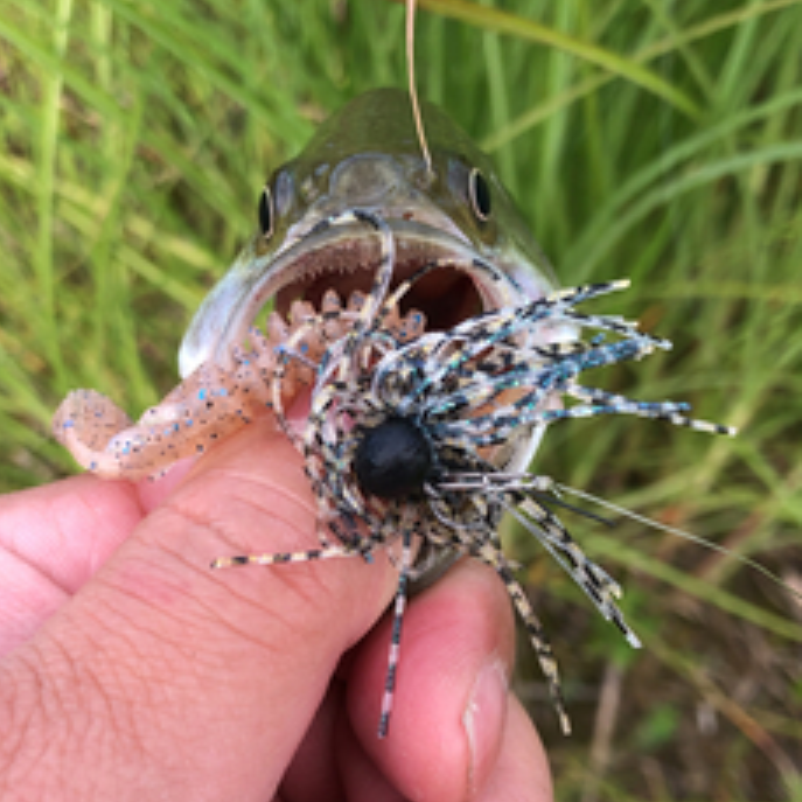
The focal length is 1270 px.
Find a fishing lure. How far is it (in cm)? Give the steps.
Location: (453, 436)
Endpoints: (383, 737), (565, 288)
Apparent size = sqrt((565 - 383)^2 + (737 - 288)^2) = 484 px
Physical size: about 4.0 cm
Depth = focal length * physical size / apparent size = 1270 * 4.0 / 484 = 10.5 cm
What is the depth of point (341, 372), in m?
0.10
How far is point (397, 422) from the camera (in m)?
0.10
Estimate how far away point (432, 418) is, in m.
0.10
